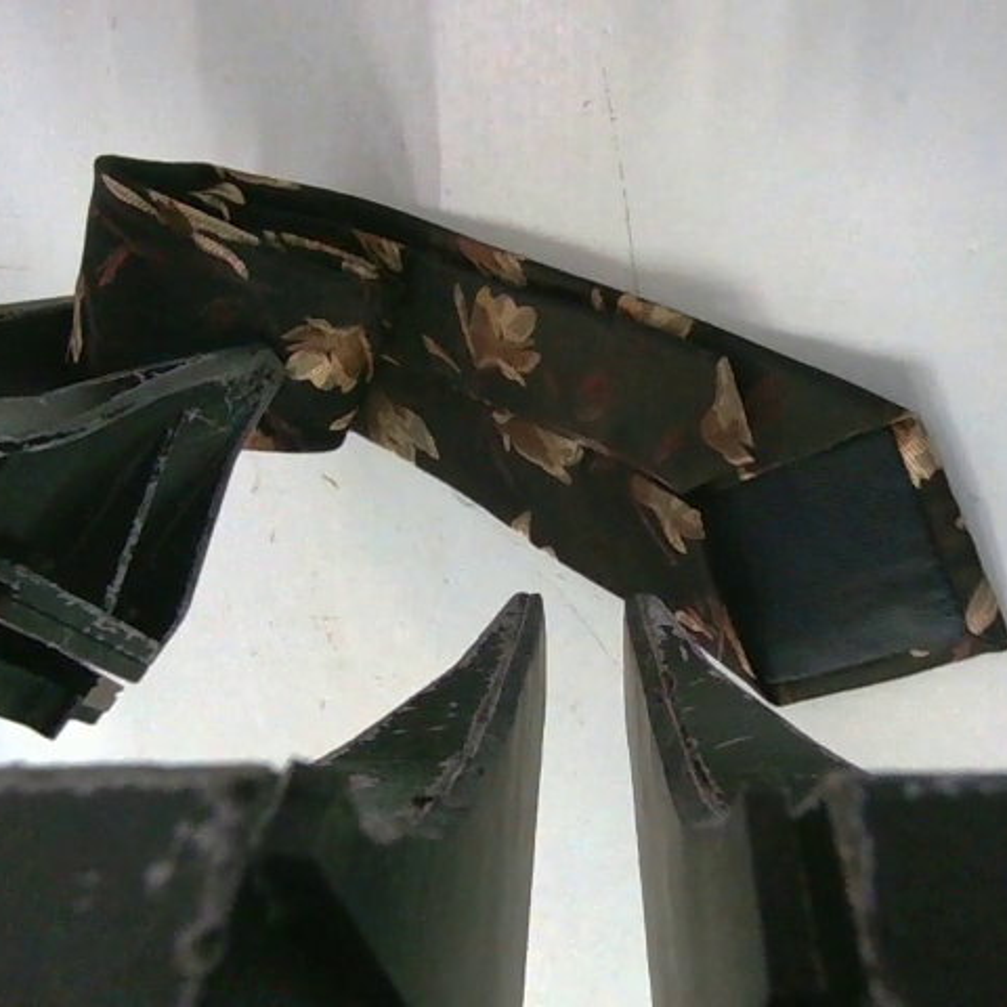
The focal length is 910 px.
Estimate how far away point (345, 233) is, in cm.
25.2
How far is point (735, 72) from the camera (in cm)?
20.3
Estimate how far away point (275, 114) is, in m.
0.272
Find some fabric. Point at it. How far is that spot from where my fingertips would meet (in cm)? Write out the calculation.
Where the fingertips would meet: pixel (580, 613), depth ≈ 14.9 cm
Fabric: pixel (586, 408), depth ≈ 23.1 cm
Ahead = object depth - fingertip depth = 23.1 - 14.9 = 8.2 cm
Right of the fingertips ≈ 0.1 cm
Down from the fingertips ≈ -4.3 cm
Total distance = √(ahead² + right² + down²) = √(8.2² + 0.1² + (-4.3)²) = 9.3 cm
